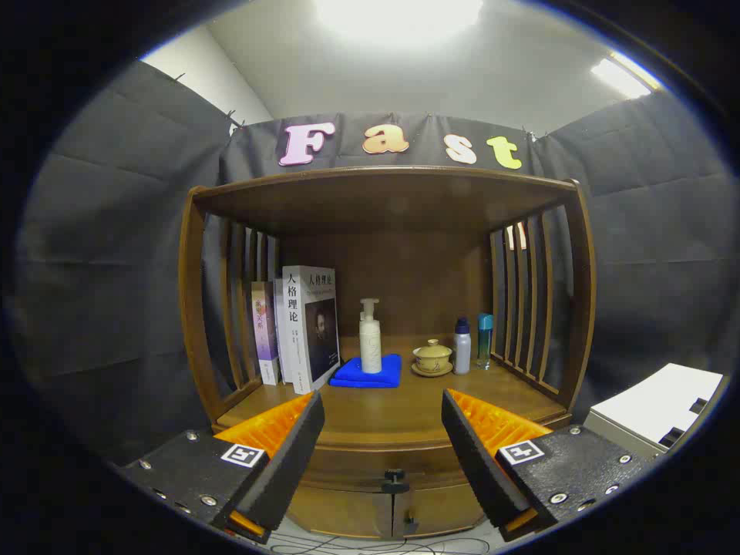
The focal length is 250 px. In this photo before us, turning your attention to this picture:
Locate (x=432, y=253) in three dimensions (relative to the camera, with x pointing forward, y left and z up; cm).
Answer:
(60.6, -15.4, 6.9)

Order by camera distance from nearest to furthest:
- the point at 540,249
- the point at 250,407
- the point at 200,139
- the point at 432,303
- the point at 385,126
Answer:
the point at 250,407
the point at 540,249
the point at 432,303
the point at 200,139
the point at 385,126

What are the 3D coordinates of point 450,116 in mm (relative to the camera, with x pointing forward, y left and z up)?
(1138, -458, 1095)

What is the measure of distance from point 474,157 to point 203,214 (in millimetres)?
1267

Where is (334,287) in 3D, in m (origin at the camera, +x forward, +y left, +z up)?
(0.555, 0.079, -0.024)

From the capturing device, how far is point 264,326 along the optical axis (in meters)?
0.44

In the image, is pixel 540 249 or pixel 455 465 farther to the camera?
pixel 540 249

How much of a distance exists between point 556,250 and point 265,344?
1315 millimetres

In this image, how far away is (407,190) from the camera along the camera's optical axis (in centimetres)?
32.3

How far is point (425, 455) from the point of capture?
0.787 feet

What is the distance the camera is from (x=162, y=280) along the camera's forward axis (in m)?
0.69

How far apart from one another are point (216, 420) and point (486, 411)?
37.9cm

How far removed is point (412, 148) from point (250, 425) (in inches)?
52.16

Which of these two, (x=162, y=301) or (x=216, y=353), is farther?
(x=216, y=353)

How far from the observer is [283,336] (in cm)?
44.1

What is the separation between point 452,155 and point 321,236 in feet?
3.04

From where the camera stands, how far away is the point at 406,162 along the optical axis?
3.541ft

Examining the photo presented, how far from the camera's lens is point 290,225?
49.4 cm

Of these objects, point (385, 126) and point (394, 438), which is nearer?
point (394, 438)

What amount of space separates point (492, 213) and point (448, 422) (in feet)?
1.38

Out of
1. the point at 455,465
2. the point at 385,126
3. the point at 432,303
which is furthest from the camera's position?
the point at 385,126

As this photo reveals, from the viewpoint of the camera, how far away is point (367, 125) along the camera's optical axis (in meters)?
1.12

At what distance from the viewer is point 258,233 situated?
1.650 feet
